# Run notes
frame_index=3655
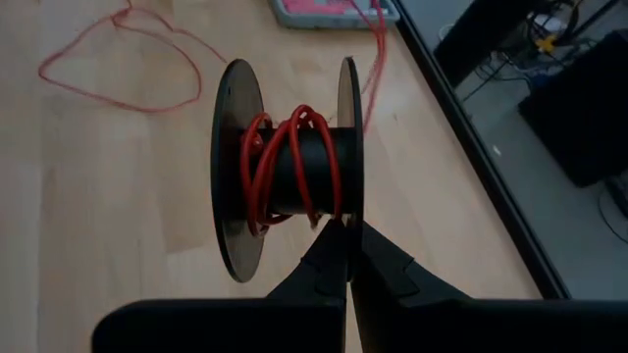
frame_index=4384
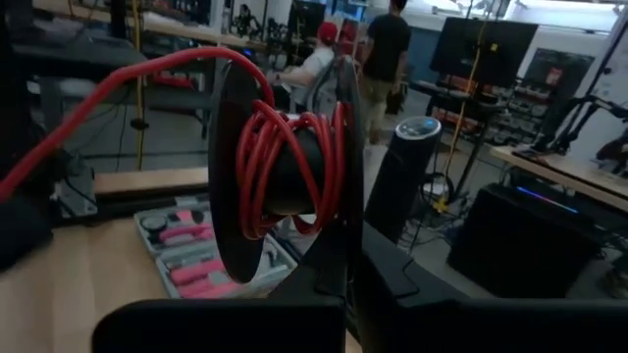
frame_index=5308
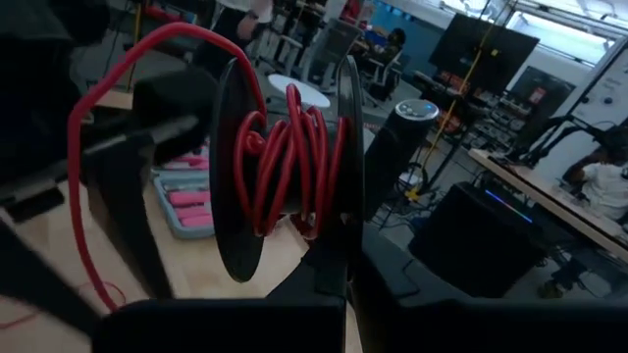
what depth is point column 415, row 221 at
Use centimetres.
241 centimeters

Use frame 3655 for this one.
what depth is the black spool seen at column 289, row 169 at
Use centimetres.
11 centimeters

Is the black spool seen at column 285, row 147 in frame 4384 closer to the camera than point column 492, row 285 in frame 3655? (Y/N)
Y

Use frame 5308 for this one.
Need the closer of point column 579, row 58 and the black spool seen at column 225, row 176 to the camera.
the black spool seen at column 225, row 176

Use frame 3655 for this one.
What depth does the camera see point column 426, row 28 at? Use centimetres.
204 centimeters

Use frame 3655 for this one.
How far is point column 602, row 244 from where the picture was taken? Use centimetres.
163 centimeters

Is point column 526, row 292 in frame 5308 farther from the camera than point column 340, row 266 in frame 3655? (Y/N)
Y

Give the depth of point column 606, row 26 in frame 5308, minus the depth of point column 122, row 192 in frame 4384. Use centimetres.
343 centimeters

